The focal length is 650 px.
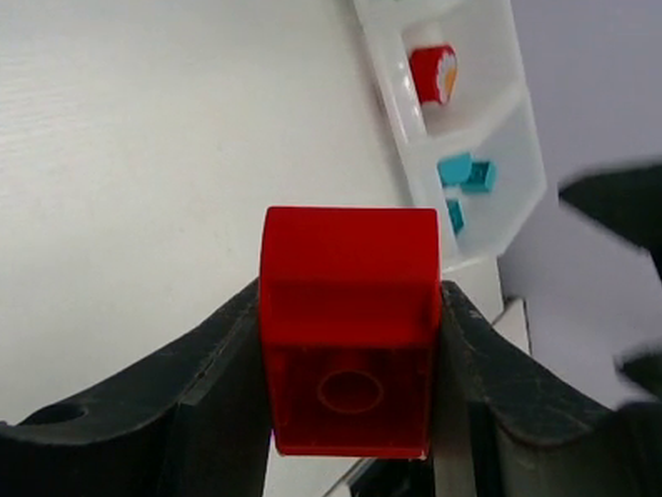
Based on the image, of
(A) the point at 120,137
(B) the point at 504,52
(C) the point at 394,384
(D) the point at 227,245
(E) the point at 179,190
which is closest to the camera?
(C) the point at 394,384

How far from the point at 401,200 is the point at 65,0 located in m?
0.342

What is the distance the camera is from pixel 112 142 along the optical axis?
1.227ft

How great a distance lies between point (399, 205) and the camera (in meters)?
0.605

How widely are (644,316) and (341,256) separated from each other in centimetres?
74.6

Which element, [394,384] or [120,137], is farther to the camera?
[120,137]

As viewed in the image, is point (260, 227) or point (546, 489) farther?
point (260, 227)

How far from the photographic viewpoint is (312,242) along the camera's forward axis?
0.112 metres

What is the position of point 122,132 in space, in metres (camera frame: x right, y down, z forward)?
(-0.119, -0.067, 0.380)

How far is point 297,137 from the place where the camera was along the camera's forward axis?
0.495 metres

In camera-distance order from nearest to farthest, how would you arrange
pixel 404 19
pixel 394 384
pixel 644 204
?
pixel 394 384
pixel 644 204
pixel 404 19

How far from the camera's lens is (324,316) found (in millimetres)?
111

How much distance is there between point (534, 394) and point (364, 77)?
50.5cm

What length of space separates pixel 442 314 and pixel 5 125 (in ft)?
0.940

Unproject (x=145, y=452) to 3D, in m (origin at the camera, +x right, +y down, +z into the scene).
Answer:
(-0.017, 0.019, 0.063)

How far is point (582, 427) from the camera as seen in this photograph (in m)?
0.068

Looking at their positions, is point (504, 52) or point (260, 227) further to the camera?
point (504, 52)

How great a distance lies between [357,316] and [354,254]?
10mm

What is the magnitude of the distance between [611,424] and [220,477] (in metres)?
0.065

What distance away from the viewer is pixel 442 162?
59.5cm

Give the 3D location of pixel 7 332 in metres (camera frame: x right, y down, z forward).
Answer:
(-0.159, 0.041, 0.332)

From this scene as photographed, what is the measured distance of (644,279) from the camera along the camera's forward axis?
29.02 inches

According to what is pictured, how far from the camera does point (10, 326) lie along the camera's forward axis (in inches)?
13.13
